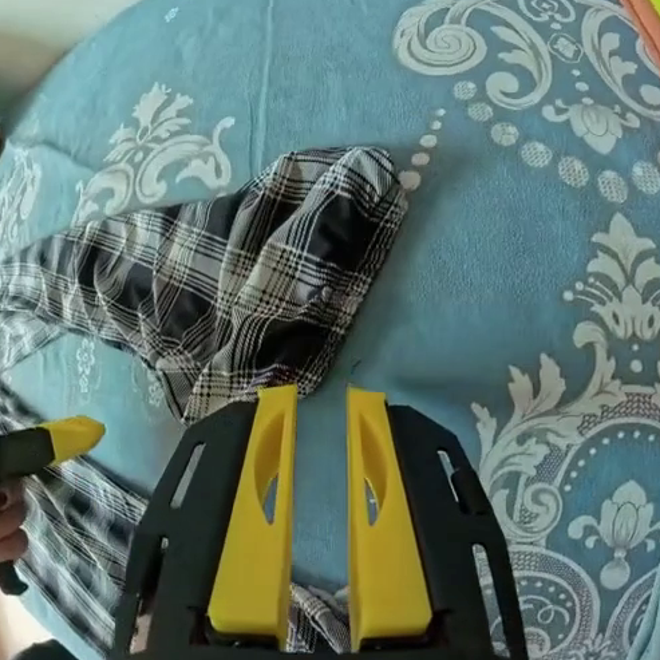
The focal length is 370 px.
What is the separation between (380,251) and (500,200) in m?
0.075

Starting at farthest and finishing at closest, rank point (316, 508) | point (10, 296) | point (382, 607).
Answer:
point (10, 296) → point (316, 508) → point (382, 607)

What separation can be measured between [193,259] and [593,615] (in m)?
0.353

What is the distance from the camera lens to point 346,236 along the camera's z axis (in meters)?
0.217

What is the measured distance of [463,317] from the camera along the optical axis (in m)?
0.194

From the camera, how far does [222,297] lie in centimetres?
24.8

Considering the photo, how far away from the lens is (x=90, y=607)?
0.906ft

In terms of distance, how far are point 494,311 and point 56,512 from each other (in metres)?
0.451

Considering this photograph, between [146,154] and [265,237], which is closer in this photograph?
[265,237]

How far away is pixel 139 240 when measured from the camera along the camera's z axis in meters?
0.306

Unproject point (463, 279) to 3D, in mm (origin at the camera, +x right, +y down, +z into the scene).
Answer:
(72, -29, 199)

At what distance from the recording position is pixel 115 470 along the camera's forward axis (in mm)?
284

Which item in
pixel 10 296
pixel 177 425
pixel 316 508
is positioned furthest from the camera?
pixel 10 296

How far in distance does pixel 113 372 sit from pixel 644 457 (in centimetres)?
39.1

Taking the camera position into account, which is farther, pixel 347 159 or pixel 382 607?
pixel 347 159

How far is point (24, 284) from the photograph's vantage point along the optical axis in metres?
0.394

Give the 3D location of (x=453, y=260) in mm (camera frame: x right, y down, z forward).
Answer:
(68, -40, 203)

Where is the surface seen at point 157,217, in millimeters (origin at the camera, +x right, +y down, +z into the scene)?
(-147, -102, 302)

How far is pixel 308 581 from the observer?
0.201 metres

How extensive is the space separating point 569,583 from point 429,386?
5.37 inches

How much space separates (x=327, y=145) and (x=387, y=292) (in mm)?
117

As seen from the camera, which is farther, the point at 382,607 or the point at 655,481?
the point at 655,481

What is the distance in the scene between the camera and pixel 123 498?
0.272m
